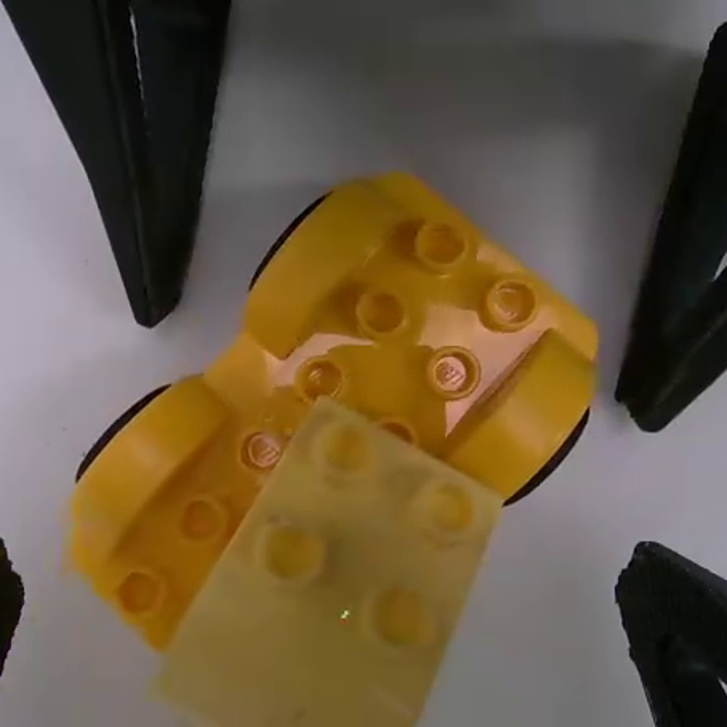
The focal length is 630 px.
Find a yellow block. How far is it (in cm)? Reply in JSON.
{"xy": [322, 618], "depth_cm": 8.8}
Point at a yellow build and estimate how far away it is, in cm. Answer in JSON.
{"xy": [386, 309], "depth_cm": 11.1}
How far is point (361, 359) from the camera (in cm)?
11.2
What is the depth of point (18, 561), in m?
0.132
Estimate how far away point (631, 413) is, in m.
0.124
